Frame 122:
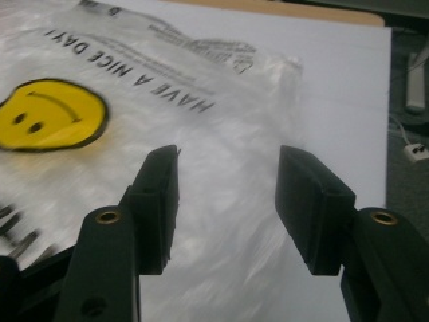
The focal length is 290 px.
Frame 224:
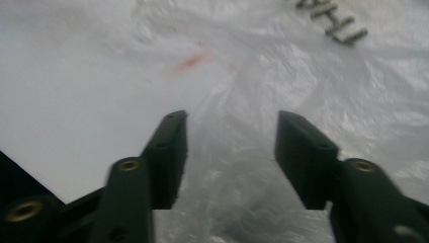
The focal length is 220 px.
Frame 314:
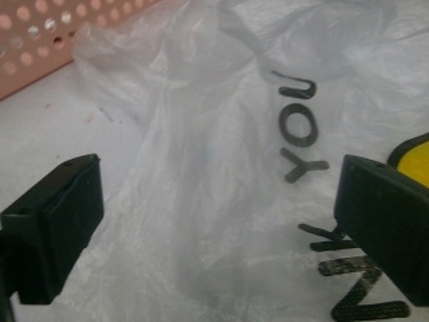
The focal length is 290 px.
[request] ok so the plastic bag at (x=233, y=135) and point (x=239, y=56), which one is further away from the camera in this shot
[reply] Comparing the plastic bag at (x=233, y=135) with point (x=239, y=56), the object at greater depth is point (x=239, y=56).
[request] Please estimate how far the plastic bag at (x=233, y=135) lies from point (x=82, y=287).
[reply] The distance from the plastic bag at (x=233, y=135) to point (x=82, y=287) is 0.122 m.
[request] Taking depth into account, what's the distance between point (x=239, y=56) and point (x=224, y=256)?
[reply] The estimated distance from point (x=224, y=256) to point (x=239, y=56) is 0.170 m.
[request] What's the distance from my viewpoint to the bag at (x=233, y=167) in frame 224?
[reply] As far as I can tell, the bag at (x=233, y=167) in frame 224 is 0.127 m from the camera.
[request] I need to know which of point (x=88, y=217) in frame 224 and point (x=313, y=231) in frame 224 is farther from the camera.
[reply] Of the pair point (x=88, y=217) in frame 224 and point (x=313, y=231) in frame 224, the one farther out is point (x=313, y=231) in frame 224.
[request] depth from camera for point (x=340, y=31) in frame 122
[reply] The camera sees point (x=340, y=31) in frame 122 at a depth of 0.338 m.
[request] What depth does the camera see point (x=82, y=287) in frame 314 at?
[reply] From where the picture was taken, point (x=82, y=287) in frame 314 is about 0.135 m away.
